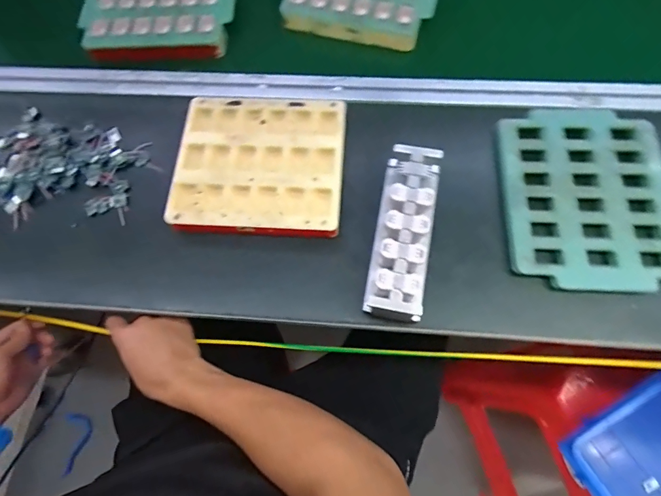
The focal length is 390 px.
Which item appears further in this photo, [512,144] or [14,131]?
[14,131]

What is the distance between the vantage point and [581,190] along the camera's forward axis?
0.45 meters

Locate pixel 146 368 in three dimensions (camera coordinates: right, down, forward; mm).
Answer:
(-201, 132, 425)

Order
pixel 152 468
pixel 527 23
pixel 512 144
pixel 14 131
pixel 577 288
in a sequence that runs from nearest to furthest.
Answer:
1. pixel 152 468
2. pixel 577 288
3. pixel 512 144
4. pixel 14 131
5. pixel 527 23

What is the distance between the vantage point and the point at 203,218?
1.442ft

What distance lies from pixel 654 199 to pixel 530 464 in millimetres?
788

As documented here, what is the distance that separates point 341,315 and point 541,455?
81.3 cm

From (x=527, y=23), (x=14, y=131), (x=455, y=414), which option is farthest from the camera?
(x=455, y=414)

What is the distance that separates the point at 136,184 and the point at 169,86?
0.517ft

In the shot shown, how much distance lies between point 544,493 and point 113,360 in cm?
123.2

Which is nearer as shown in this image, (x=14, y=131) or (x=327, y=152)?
(x=327, y=152)

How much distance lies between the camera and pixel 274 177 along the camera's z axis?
45.6 centimetres

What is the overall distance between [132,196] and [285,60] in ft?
1.06

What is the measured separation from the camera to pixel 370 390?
1.615 feet

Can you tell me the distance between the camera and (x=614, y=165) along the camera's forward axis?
0.45m

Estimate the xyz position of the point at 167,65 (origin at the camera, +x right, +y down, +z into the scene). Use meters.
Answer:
(-0.235, -0.262, 0.558)

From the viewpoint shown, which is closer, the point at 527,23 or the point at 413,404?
the point at 413,404

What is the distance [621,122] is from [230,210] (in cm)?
48.8

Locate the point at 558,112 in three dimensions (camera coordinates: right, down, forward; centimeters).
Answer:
(28.7, -17.1, 48.8)

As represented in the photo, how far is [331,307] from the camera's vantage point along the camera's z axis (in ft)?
1.40

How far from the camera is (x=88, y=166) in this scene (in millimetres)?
502

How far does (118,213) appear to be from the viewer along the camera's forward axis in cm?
47.4

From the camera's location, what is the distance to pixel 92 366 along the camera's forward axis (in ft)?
3.84
